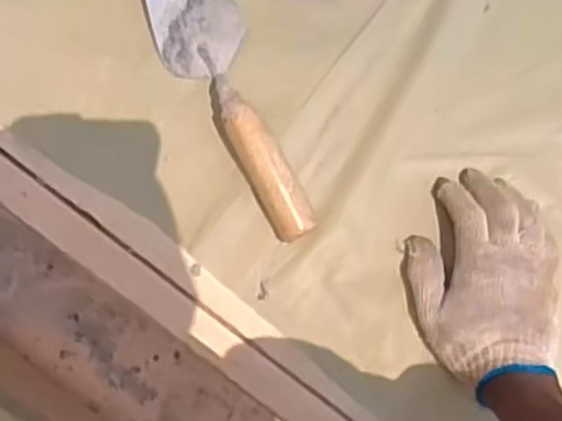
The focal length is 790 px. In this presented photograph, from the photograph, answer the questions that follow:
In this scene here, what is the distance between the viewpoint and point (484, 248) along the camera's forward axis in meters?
0.61

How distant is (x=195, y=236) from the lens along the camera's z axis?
2.113 feet

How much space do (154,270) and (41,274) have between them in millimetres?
275

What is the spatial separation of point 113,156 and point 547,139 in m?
0.42

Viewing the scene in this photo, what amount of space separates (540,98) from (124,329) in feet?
1.60

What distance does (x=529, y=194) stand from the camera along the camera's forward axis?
651mm

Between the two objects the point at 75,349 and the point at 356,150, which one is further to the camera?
the point at 75,349

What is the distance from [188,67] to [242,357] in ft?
0.80

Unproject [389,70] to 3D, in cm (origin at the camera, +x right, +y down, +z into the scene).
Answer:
(9.0, -11.6, 66.2)

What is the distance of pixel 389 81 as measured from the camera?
663 mm

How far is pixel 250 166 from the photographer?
0.62 meters

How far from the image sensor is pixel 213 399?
33.45 inches

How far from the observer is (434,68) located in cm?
66.3

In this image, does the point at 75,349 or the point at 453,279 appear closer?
the point at 453,279

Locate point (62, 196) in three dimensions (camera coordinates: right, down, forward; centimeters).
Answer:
(-17.9, -1.1, 65.3)

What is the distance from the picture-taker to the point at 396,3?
0.66 metres

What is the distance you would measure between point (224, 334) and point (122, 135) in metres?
0.27

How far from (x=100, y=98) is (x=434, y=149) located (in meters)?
0.28

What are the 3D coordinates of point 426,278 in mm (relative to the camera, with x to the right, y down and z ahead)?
(114, 54, 616)

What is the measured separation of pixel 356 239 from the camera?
0.65 metres

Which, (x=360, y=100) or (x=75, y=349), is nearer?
(x=360, y=100)
